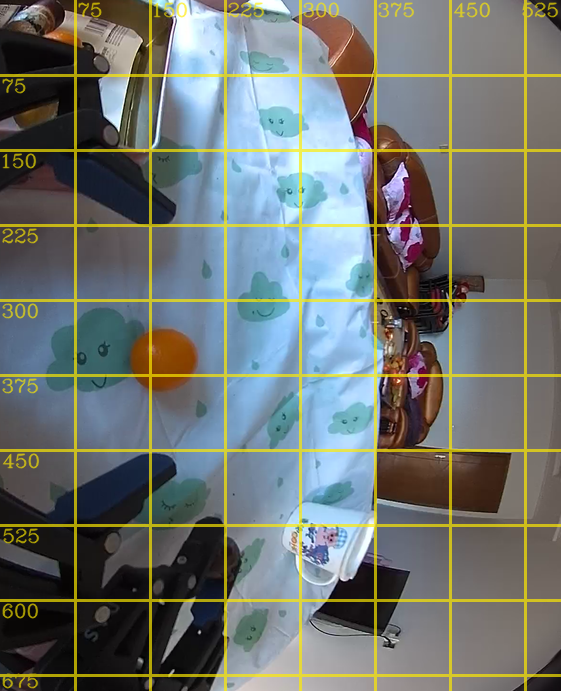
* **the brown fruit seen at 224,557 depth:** 13.2 cm.
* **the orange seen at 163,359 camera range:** 14.5 cm.
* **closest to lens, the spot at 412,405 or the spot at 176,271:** The spot at 176,271.
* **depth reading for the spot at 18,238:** 9.1 cm.
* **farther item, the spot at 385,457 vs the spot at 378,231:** The spot at 385,457.
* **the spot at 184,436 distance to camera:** 18.9 cm.
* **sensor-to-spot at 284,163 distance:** 27.3 cm.
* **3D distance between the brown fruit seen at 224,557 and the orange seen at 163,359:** 11.9 cm.
